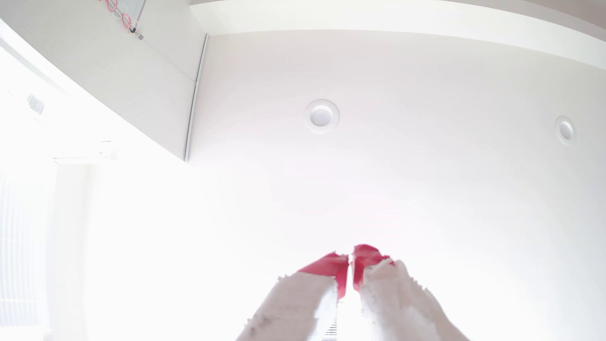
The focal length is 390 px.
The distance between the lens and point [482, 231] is 135 cm.
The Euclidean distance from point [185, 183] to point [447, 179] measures 103 cm.
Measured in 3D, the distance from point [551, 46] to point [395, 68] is 84 cm.
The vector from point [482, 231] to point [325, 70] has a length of 90 cm.
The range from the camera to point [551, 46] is 144 cm.
